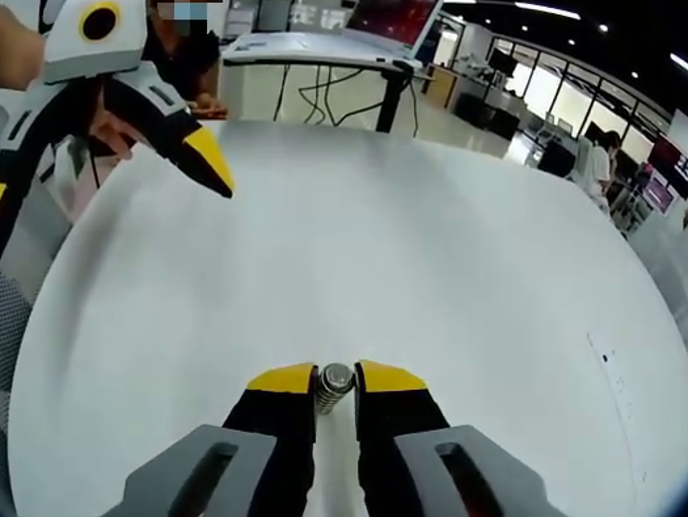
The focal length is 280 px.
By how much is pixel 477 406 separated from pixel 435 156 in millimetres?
419

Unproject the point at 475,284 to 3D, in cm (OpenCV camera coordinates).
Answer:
(12.9, 2.6, 25.2)

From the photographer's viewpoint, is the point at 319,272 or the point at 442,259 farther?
the point at 442,259

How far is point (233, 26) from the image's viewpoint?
3.72 meters

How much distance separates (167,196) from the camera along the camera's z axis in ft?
0.81

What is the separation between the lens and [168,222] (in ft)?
0.73

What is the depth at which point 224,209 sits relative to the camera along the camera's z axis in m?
0.25

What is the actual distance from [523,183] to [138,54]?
669 mm

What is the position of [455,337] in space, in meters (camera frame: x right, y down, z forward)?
(0.090, 0.064, 0.205)

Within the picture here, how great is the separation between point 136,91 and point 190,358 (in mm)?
176

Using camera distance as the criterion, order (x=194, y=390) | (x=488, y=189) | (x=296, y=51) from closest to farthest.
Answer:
(x=194, y=390), (x=296, y=51), (x=488, y=189)

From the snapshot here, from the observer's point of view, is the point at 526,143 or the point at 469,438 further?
the point at 526,143

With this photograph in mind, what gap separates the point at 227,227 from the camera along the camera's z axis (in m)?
0.24

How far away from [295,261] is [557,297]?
0.31 meters

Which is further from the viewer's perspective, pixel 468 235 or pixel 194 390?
pixel 468 235

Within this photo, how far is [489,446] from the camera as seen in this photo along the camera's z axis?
0.162 feet

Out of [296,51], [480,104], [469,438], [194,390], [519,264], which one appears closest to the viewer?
[469,438]

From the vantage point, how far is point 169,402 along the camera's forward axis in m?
0.13

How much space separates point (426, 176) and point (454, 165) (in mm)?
105

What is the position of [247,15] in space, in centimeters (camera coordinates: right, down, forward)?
(-180.5, -469.9, 357.9)

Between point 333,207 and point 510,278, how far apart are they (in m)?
0.21

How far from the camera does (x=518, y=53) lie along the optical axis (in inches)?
147.21

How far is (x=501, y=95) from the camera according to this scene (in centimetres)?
378.7
